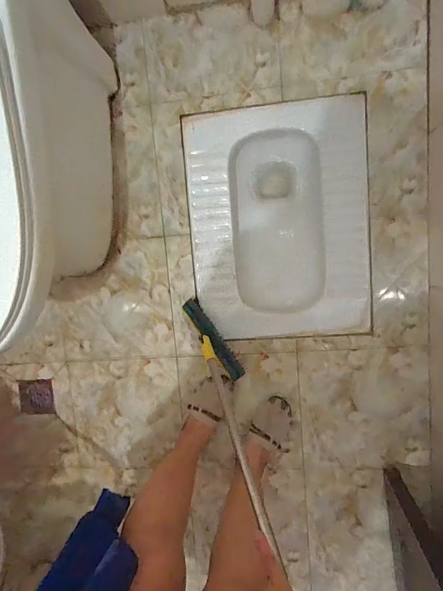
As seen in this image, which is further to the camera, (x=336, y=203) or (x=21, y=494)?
(x=21, y=494)

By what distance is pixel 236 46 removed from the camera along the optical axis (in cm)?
80.2

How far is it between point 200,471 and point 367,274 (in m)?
0.677

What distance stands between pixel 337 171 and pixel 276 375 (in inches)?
19.31

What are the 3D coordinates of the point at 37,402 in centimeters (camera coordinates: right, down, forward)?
(-49.1, 28.6, 96.9)

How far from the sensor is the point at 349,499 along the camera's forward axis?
88.6 centimetres

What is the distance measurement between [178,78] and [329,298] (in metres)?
0.615

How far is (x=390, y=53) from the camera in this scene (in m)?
0.752

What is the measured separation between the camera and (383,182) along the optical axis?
30.91 inches

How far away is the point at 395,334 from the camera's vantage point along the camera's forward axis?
2.664 ft

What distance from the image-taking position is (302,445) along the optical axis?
88.0cm

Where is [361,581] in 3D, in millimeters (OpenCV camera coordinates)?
(359, 733, 897)

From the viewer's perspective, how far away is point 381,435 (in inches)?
33.38

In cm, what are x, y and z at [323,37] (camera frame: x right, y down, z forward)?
(21.9, -55.5, 77.7)

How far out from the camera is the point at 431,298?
786mm

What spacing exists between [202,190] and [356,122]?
0.371 metres

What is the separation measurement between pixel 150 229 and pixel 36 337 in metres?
0.407

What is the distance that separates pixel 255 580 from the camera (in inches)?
18.57

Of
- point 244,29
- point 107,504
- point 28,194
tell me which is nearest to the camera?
point 28,194

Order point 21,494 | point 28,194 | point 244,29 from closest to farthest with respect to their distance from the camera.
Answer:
point 28,194 → point 244,29 → point 21,494

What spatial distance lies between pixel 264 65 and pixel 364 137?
27.1cm

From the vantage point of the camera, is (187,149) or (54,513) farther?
(54,513)

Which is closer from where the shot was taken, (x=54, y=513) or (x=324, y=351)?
(x=324, y=351)
